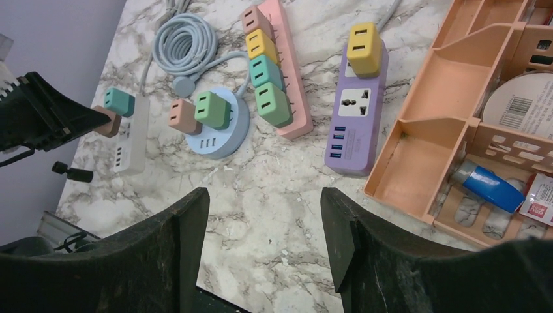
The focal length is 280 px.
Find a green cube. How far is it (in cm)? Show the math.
Position in the image: (271, 99)
Edges: (266, 83), (279, 127)
Apparent size = sqrt((279 - 266)^2 + (127 - 83)^2) = 46 px
Physical size: about 5.5 cm
Distance from the camera = focal length * physical size / apparent size = 280 * 5.5 / 46 = 33.5 cm
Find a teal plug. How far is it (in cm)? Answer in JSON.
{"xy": [118, 99], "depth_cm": 51.4}
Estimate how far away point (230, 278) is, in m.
0.38
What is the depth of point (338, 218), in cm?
11.1
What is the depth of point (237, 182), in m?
0.41
